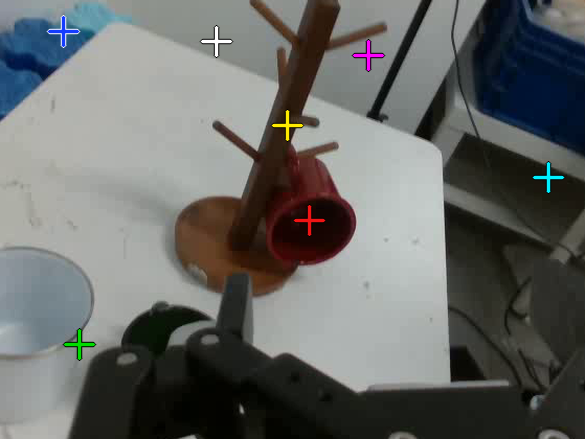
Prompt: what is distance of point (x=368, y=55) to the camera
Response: Point (x=368, y=55) sits about 141.0 cm away.

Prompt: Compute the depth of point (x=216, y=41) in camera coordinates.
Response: Roughly 138.6 cm.

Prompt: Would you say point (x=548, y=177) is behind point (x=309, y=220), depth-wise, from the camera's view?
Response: Yes

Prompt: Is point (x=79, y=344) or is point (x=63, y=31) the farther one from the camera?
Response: Probably point (x=63, y=31).

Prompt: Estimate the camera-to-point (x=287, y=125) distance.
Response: 59.5 cm or so.

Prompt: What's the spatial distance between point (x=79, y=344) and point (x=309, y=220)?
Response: Somewhere around 29.7 cm.

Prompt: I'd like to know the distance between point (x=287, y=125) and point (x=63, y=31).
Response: It comes to 62.2 cm.

